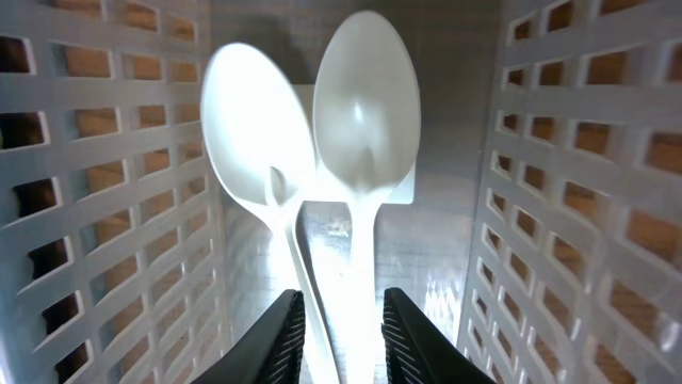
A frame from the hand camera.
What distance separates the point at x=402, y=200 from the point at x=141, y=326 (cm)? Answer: ~9.9 cm
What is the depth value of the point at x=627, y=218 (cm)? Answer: ~6.2 cm
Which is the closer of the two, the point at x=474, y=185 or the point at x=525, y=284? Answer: the point at x=525, y=284
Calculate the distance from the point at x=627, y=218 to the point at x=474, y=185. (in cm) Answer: ~7.2 cm
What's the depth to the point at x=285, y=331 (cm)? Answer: ~7.8 cm
